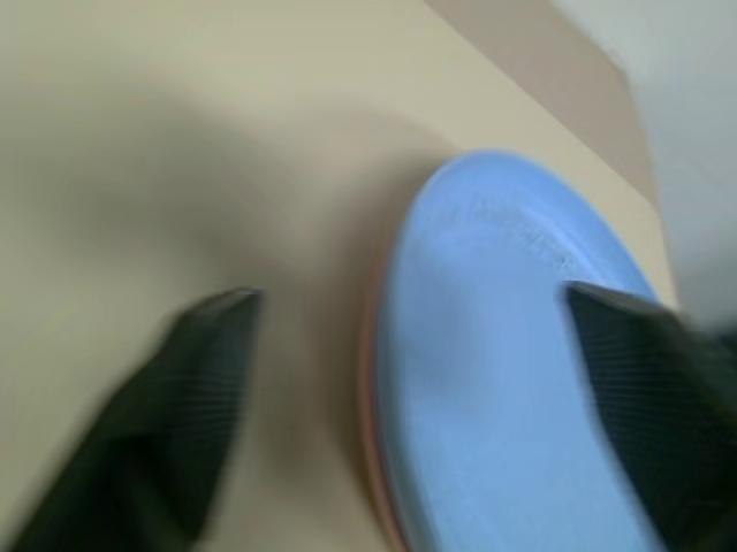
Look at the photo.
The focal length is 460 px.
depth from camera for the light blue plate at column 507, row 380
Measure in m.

0.178 m

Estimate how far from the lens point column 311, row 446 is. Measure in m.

0.130 m

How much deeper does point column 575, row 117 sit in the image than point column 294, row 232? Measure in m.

0.238 m

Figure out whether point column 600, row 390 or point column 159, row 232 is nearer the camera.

point column 600, row 390

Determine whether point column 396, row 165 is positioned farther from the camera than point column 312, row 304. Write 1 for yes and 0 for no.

1

